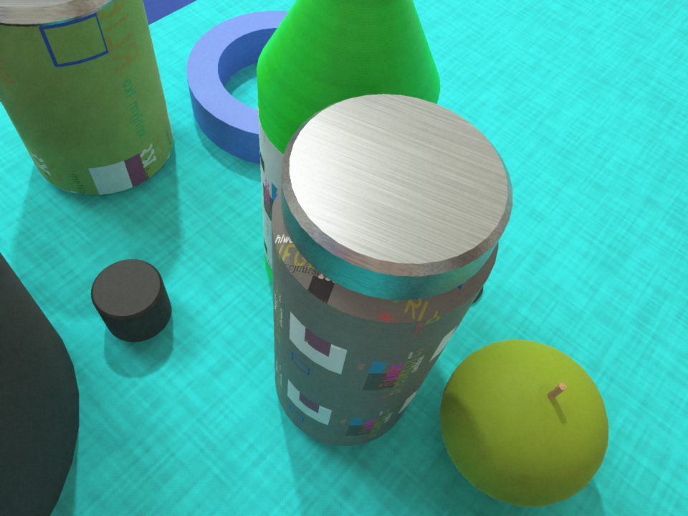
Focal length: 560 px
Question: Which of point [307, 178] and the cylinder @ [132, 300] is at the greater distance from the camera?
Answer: The cylinder @ [132, 300]

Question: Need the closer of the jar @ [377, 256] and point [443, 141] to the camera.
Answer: The jar @ [377, 256]

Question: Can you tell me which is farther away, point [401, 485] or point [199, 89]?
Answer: Point [199, 89]

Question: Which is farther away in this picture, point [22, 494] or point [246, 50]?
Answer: Point [246, 50]

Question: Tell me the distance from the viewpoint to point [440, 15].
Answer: 0.415 m

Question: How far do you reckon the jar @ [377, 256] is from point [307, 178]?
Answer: 0.026 m

